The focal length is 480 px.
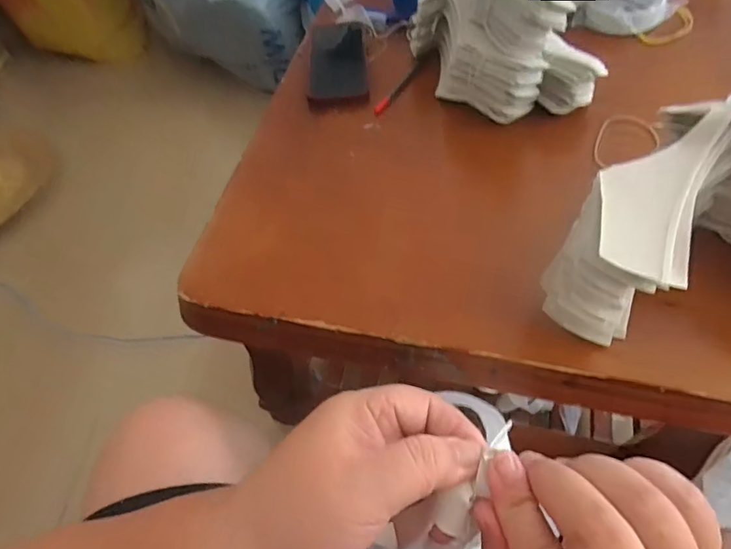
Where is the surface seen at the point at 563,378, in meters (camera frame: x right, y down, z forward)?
(0.168, 0.089, 0.413)

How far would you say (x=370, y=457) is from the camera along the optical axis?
0.642 feet

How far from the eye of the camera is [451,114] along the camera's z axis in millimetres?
601

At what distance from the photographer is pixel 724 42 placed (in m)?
0.62

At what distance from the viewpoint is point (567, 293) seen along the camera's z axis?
0.37 m

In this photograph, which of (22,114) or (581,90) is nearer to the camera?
(581,90)

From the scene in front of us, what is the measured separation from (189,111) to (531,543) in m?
1.46

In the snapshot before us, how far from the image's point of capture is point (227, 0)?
1.12 metres

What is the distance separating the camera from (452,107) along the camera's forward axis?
23.78 inches

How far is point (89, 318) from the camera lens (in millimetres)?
1131

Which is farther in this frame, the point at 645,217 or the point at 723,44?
the point at 723,44

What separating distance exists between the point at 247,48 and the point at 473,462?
119.9cm

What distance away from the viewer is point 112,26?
4.826ft

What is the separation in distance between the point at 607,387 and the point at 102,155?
117.3cm

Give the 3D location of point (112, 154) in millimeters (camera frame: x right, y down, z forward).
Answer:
(-605, -288, 1162)

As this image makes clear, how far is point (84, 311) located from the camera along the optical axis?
3.688 ft

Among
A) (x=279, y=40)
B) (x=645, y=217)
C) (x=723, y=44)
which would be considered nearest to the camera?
(x=645, y=217)

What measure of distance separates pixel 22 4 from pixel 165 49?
376 mm

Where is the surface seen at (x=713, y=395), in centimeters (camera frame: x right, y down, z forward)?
(27.4, 9.5, 38.3)

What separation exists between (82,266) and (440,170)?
900mm

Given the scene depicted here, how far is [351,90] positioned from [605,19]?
0.35 meters

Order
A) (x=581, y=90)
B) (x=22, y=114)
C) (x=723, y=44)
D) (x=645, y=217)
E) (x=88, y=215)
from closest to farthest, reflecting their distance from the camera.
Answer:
(x=645, y=217) → (x=581, y=90) → (x=723, y=44) → (x=88, y=215) → (x=22, y=114)

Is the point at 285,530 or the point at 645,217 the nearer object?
the point at 285,530
